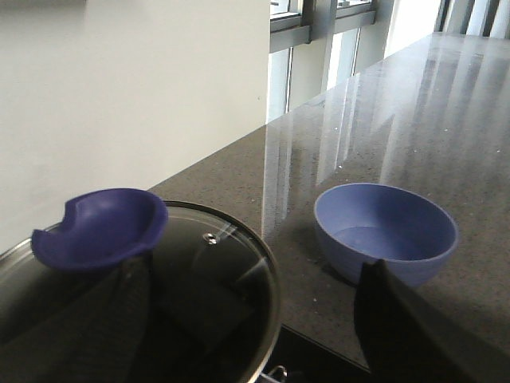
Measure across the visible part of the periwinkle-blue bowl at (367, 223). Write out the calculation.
Actual span ~ 13.6 cm
Edges: (316, 232), (458, 236)
Span in pixels = sqrt((458 - 316)**2 + (236 - 232)**2) = 142 px
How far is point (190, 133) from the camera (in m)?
0.616
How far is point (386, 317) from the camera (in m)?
0.091
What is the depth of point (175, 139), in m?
0.591
